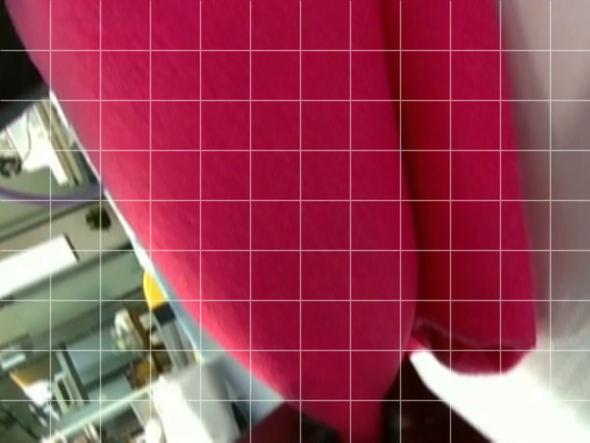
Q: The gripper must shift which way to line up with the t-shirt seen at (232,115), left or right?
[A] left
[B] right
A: A
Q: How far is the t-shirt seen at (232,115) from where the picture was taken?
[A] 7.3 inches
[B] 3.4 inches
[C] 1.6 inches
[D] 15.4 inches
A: B
